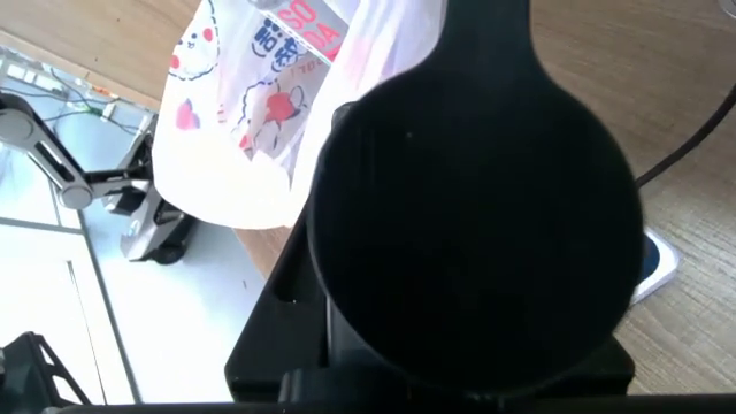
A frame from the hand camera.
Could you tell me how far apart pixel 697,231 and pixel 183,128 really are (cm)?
41.5
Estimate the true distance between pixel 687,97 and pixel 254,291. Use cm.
130.6
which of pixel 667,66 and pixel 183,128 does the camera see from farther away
pixel 183,128
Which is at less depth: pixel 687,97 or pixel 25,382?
pixel 687,97
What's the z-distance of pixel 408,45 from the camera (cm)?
28.3
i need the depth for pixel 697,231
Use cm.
19.9
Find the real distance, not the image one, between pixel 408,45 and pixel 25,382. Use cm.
68.2
